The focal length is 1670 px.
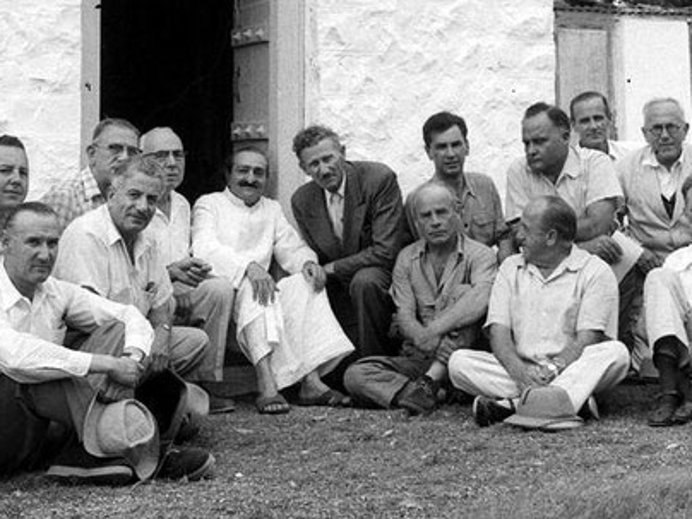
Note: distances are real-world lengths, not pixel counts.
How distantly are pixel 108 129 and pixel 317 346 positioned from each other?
4.12ft

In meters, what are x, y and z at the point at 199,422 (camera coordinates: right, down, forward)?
(-0.55, 0.61, 6.26)

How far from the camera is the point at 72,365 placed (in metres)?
5.29

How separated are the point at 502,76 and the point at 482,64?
13 centimetres

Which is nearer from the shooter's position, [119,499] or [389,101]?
[119,499]

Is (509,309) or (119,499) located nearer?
(119,499)

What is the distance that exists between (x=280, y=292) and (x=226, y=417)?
2.18 feet

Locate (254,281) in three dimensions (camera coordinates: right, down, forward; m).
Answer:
(-0.39, 0.09, 7.03)

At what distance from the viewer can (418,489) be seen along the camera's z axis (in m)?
5.28

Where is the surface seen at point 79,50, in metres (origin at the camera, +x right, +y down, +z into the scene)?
(-1.17, -0.92, 7.33)

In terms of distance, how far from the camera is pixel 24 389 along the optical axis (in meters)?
5.43

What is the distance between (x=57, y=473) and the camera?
5.43m

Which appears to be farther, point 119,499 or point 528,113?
point 528,113

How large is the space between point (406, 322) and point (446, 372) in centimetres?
27

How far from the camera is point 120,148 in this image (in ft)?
22.3

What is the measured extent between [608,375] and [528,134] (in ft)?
4.31

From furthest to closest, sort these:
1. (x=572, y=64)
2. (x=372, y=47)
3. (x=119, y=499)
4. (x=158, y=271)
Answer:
1. (x=572, y=64)
2. (x=372, y=47)
3. (x=158, y=271)
4. (x=119, y=499)

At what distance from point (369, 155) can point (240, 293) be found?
4.04 ft

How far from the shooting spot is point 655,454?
576 centimetres

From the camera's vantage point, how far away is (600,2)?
10.9m

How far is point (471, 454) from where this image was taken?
585 cm

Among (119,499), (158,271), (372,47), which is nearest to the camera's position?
(119,499)

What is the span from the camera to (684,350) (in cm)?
652
